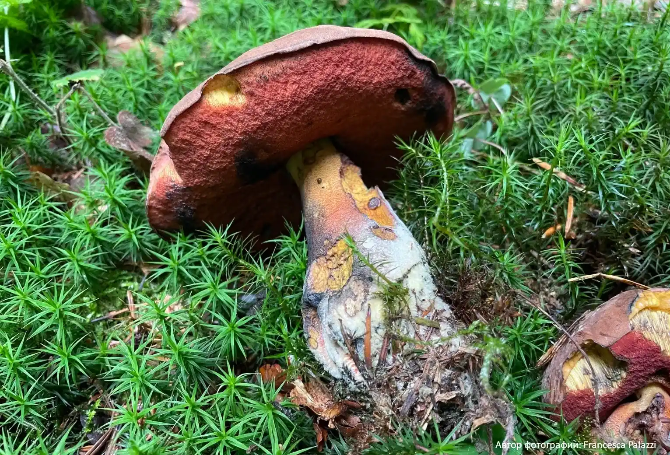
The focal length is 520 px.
Query: How do the small stick at [584, 355] and the fallen leaf at [131, 139] compare, which is closer to the camera?
A: the fallen leaf B: the small stick
Result: B
Query: what depth is the mushroom stem at [355, 277] at
A: 12.8 inches B: 8.4 inches
Result: B
Query: Where along the depth axis is the spot at [30, 239], counting from the camera?
A: 10.0 inches B: 5.0 inches
Result: A
Query: What's the camera's distance to the dead branch at [609, 277]?
A: 9.2 inches B: 2.0 inches C: 4.3 inches
Result: A
Query: Tell me by how much the spot at [127, 228] is farther from the camera than the spot at [372, 330].
A: 2.3 inches B: 1.3 inches
Result: A
Query: how far between the dead branch at [609, 277] and the spot at [595, 176]
A: 0.8 inches B: 2.8 inches C: 1.2 inches D: 1.9 inches
Result: D
Query: Find the distance between the spot at [595, 176] and the camera.
A: 14.2 inches B: 9.6 inches C: 20.8 inches
Result: B
